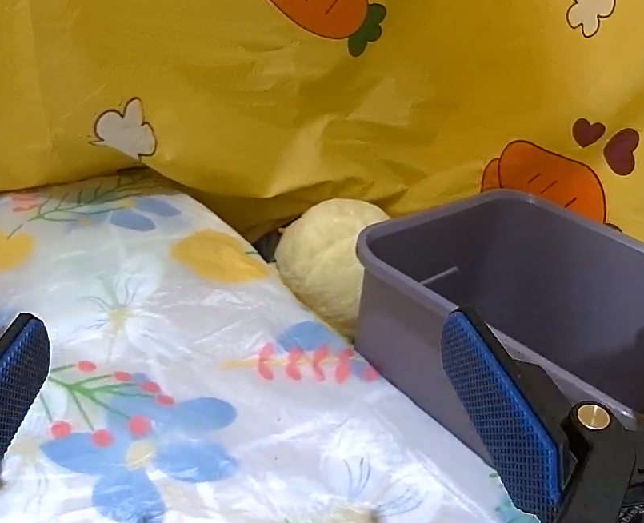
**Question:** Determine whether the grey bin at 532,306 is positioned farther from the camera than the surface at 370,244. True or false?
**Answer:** true

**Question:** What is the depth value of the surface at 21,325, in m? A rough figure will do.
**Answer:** Looks like 0.10 m.

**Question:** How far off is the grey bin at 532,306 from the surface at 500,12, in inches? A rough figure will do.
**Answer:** The distance is about 13 in.

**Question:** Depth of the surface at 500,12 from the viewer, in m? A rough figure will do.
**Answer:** It's about 0.48 m away.

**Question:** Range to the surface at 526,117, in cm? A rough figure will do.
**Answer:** Somewhere near 49 cm.

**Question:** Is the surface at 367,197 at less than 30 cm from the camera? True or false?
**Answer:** false

